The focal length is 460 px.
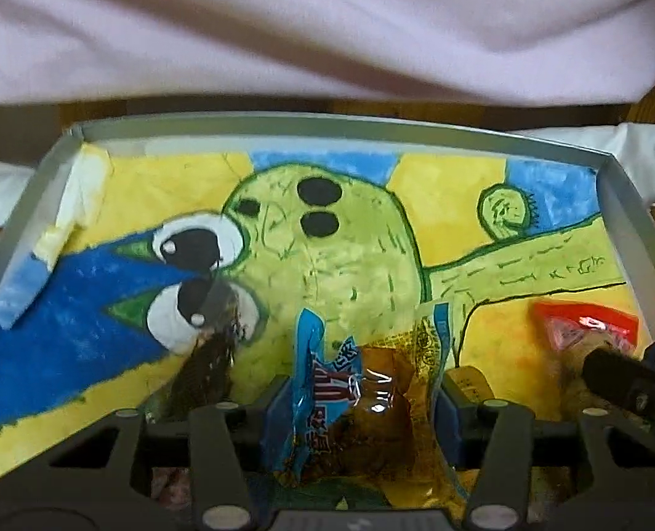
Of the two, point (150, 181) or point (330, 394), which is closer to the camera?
point (330, 394)

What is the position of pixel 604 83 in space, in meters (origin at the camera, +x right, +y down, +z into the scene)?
(0.211, -0.144, 0.285)

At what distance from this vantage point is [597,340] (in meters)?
0.185

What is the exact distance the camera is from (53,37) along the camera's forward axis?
0.673ft

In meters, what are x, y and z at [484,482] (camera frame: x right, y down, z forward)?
(0.025, 0.036, 0.066)

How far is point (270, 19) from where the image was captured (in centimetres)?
22.0

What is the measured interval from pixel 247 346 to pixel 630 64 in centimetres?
35.3

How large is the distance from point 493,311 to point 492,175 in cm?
9.5

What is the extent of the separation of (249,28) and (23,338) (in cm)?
20.2

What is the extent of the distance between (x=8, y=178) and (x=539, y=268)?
0.347 meters

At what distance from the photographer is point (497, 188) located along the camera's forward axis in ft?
0.857

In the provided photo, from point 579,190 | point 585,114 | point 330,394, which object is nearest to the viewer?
point 330,394

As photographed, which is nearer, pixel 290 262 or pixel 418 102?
pixel 290 262

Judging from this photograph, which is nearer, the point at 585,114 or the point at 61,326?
the point at 61,326

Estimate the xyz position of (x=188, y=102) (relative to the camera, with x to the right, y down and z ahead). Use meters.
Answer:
(-0.089, -0.103, 0.267)

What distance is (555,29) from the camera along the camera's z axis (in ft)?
0.863

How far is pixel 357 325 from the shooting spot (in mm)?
210

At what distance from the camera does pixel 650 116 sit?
31.0 cm

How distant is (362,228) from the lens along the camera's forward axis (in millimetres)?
245

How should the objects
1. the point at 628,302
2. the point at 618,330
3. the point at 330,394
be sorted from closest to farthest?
the point at 330,394 → the point at 618,330 → the point at 628,302

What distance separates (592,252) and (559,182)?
5.2cm

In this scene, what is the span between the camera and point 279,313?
213mm

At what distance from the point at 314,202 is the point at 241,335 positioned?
0.089 m
